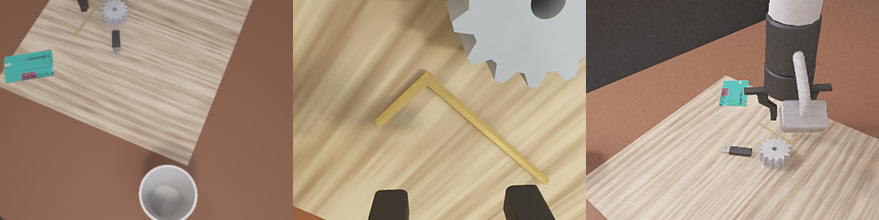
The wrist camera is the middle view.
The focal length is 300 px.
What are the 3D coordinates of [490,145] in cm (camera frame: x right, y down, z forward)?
(2.1, 1.5, 12.5)

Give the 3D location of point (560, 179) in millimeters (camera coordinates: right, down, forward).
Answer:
(56, 32, 138)

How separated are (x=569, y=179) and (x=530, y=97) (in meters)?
0.05

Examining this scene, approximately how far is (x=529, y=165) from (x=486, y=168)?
18mm

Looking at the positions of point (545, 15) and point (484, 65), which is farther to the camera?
point (484, 65)

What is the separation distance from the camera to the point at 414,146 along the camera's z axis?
123 millimetres

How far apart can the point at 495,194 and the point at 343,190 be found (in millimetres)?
71

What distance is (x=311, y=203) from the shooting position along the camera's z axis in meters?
0.14

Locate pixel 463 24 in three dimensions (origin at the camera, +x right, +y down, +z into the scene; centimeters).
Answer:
(0.6, -2.2, 7.6)

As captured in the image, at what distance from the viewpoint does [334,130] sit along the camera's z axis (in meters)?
0.12

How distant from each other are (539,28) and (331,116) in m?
0.08

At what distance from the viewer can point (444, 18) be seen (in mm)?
95

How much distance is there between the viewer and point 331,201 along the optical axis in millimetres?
139

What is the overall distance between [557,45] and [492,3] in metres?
0.02

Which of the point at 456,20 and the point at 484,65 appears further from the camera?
the point at 484,65

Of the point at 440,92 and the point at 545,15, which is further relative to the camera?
the point at 440,92

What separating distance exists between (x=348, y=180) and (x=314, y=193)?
1.8cm

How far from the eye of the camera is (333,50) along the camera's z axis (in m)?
0.10

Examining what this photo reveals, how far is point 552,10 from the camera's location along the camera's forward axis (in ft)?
0.26

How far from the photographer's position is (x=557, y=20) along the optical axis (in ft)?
0.25

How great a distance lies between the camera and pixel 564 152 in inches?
5.11
